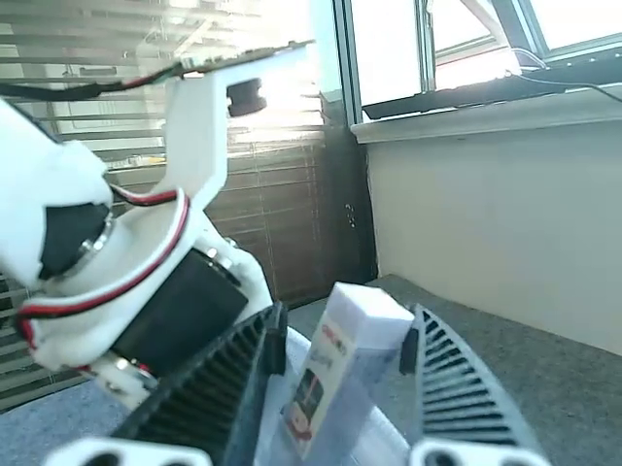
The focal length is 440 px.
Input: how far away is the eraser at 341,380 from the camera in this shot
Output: Its depth is about 11.2 centimeters.
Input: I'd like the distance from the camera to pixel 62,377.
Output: The depth is 58.9 centimeters.
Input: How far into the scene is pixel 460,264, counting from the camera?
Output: Approximately 61.9 centimeters.
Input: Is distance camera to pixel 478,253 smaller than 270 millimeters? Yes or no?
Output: No.
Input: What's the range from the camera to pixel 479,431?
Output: Its depth is about 8.1 centimeters.
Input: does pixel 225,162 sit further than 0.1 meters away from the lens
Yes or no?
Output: Yes.
